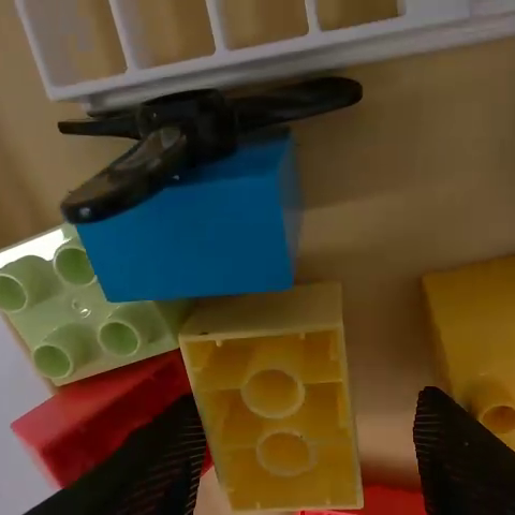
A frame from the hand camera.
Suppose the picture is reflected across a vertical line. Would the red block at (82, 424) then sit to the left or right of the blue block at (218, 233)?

right

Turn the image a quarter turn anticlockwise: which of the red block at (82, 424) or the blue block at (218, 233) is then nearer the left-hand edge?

the blue block

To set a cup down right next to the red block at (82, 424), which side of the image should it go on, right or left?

left

